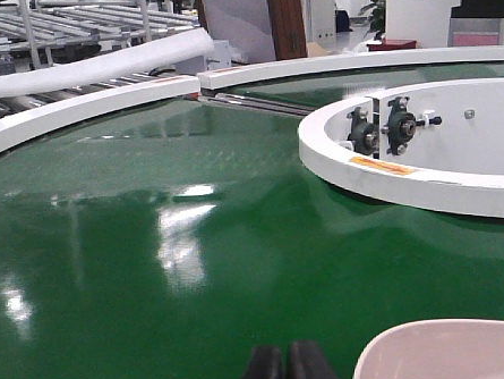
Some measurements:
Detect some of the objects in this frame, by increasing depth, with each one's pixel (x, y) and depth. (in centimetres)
1. black mechanical part: [364, 136]; 95.5 cm
2. black mechanical part: [402, 125]; 103.1 cm

